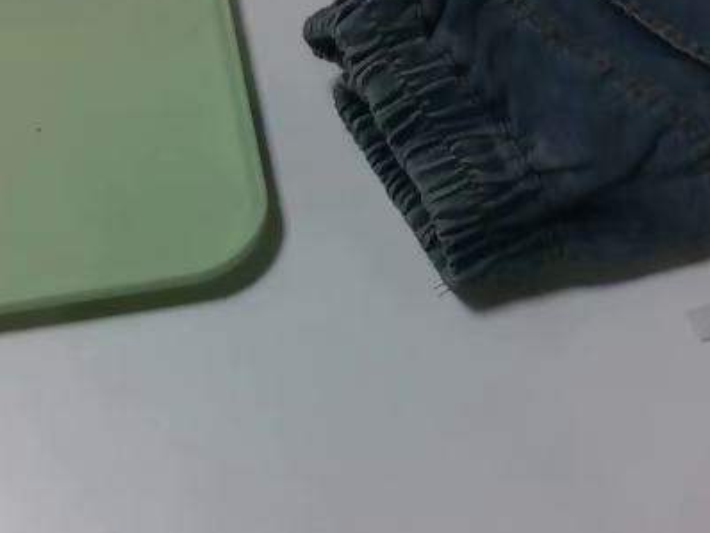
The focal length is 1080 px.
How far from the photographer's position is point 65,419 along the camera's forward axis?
37.6cm

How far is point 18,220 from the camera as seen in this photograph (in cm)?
41.5

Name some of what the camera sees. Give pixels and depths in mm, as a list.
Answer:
- waistband (446,161): 397 mm

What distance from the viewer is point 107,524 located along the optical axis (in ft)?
1.18

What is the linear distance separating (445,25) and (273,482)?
19.4 cm

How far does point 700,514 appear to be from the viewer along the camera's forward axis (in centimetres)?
37.2

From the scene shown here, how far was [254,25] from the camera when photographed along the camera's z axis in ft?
1.55

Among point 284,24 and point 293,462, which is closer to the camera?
point 293,462

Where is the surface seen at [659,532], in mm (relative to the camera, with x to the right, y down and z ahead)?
(101, 88, 368)

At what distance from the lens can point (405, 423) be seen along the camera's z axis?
0.38 m

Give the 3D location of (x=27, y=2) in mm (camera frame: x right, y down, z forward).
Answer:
(-143, -115, 470)

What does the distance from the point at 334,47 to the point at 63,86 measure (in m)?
0.11

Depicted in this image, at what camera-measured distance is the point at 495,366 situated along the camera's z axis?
39.6 centimetres

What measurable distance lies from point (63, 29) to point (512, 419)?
25.2 cm

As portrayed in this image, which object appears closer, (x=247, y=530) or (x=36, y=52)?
(x=247, y=530)

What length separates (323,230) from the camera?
42.1cm

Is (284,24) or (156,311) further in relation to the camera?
(284,24)

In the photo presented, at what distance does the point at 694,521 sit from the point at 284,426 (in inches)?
5.55
